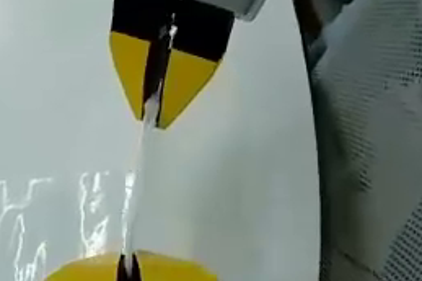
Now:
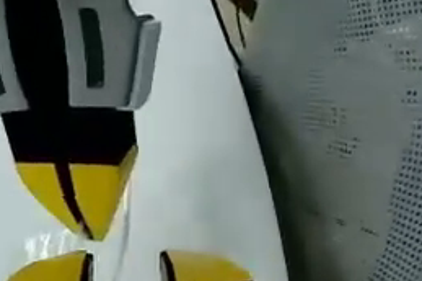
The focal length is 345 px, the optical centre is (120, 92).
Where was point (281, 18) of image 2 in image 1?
[364, 37]
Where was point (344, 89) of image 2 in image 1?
[412, 119]
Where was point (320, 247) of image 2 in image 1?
[349, 263]
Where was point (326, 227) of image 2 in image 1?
[360, 245]
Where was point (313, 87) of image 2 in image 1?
[381, 110]
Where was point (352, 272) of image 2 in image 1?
out of view
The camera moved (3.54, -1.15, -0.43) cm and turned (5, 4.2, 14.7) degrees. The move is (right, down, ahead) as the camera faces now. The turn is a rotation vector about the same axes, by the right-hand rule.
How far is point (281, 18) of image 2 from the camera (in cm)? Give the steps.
Match in image 1: (364, 37)
Lens distortion: too large to triangulate
Depth by eye: about 23.2 cm
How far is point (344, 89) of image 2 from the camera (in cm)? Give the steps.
Match in image 1: (412, 119)
Lens distortion: too large to triangulate
Depth by eye: about 16.9 cm
